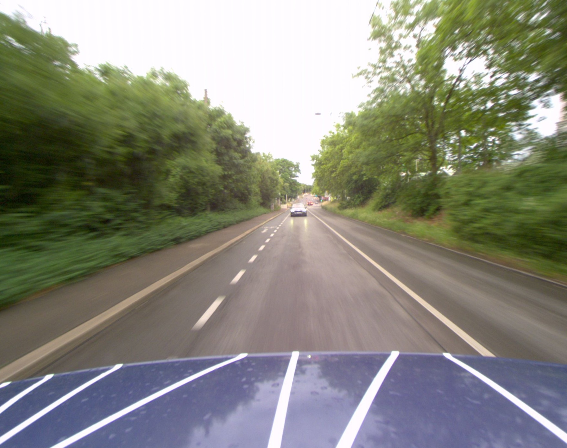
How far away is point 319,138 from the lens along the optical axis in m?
40.9

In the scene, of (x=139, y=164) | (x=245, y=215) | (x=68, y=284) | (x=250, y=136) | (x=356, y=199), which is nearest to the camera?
(x=68, y=284)

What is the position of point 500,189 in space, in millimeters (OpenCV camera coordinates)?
(6465, -1014, 8435)

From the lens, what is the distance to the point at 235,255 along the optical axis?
378 inches

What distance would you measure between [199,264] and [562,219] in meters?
8.07

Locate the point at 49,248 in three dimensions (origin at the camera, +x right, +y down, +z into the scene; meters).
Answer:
(-4.67, 0.47, 6.17)

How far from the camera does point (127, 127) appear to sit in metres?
5.99

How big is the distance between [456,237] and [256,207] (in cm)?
2471

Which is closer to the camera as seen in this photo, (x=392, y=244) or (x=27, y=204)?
(x=27, y=204)

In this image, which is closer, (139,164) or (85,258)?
(85,258)

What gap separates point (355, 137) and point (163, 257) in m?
26.2

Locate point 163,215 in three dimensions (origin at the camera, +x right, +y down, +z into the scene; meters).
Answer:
(-4.62, -0.36, 11.64)

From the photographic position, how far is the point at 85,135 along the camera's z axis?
18.8ft

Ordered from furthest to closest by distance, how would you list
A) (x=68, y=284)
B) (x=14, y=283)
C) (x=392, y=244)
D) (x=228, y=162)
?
(x=228, y=162), (x=392, y=244), (x=68, y=284), (x=14, y=283)

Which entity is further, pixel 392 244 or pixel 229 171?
pixel 229 171

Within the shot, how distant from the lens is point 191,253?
9.33 meters

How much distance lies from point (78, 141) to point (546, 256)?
35.7 feet

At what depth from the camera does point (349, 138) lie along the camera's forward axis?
3452cm

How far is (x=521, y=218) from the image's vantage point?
7.06 m

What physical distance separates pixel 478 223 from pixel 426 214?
8.02 metres

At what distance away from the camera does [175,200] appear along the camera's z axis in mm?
12268

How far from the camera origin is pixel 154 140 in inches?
317

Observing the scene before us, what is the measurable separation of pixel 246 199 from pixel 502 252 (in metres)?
24.6
